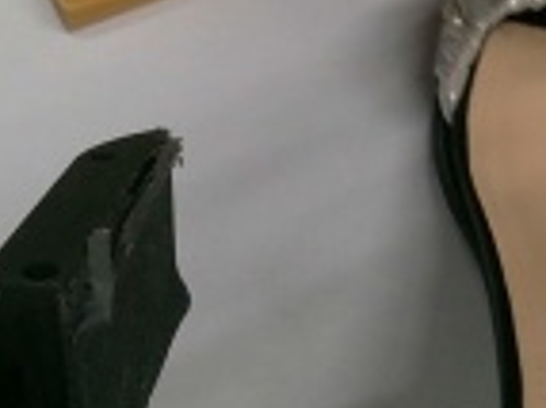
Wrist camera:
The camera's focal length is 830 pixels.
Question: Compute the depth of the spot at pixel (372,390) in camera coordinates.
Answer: About 8.1 inches.

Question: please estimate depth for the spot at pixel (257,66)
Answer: About 9.3 inches.

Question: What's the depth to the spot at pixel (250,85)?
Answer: About 9.2 inches.

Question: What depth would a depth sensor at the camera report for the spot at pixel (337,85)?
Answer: About 9.4 inches.

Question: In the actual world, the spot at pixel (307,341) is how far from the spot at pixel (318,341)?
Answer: About 0.1 inches.

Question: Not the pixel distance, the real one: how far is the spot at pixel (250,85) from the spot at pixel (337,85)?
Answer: About 1.0 inches.

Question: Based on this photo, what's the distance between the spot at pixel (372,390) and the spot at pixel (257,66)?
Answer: About 3.8 inches.

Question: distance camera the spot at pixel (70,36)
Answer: About 9.2 inches.

